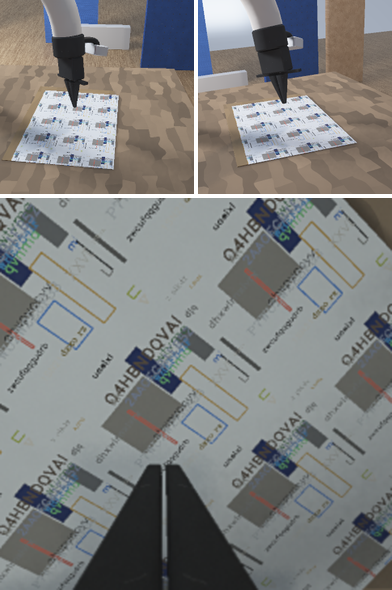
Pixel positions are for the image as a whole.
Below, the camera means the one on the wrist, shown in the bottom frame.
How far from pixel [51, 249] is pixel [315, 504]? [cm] 15.2 cm
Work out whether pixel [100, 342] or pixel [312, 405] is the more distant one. pixel [312, 405]
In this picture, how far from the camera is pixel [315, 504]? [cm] 21.1 cm
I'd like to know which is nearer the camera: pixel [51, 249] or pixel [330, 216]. pixel [51, 249]
